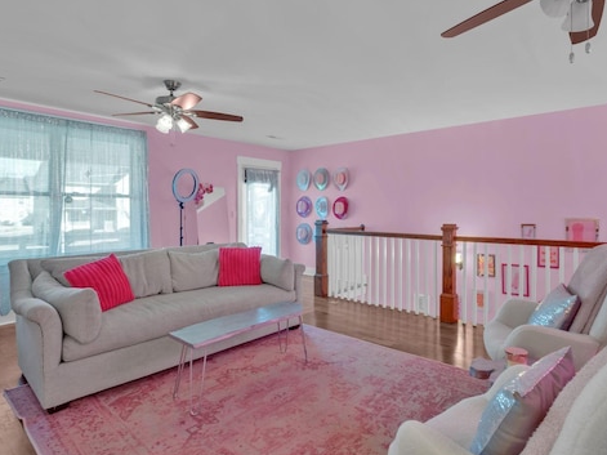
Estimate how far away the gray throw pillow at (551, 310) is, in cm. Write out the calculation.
Edge pixels: (563, 284), (539, 326)
Actual size ≈ 27.2 cm
Size in the image = sqrt((563 - 539)^2 + (326 - 284)^2) = 48 px
Focal length ≈ 370 px
Distance = focal length * actual size / size in the image = 370 * 27.2 / 48 = 209.7 cm
